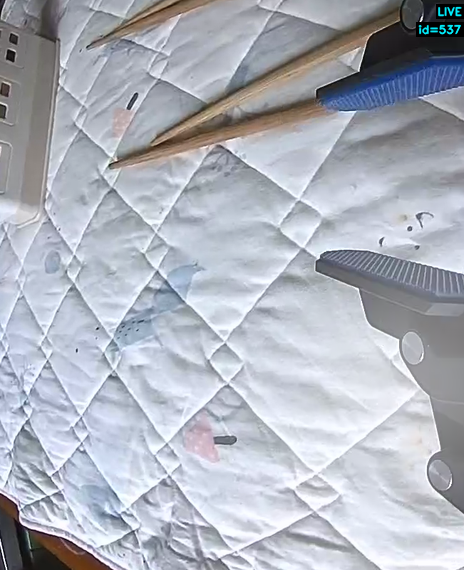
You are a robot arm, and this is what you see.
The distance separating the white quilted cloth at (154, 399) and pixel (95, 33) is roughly 0.302 m.
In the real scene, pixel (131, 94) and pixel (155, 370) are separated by 0.187 m, point to point.
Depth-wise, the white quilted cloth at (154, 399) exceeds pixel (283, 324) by 0.056 m.
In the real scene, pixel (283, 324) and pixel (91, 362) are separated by 0.160 m, point to point.
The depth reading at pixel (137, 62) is 0.277 m.
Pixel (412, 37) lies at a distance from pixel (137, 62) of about 0.258 m.
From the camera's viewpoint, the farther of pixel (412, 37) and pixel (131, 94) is pixel (131, 94).
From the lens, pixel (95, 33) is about 0.323 m away.
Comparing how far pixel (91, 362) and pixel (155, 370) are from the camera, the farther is pixel (91, 362).
